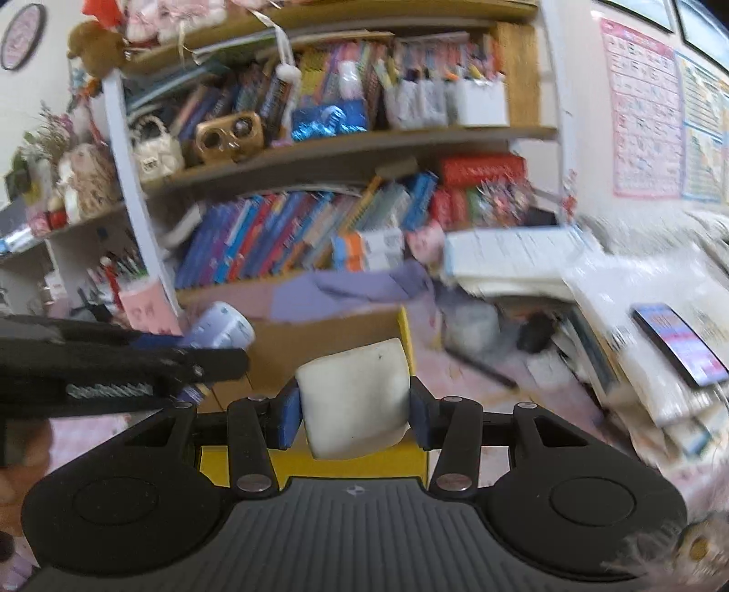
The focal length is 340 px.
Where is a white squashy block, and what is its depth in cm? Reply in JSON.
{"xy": [355, 391], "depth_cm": 12.6}
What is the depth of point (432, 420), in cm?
9.5
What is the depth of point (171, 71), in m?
0.564
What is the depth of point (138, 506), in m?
0.043
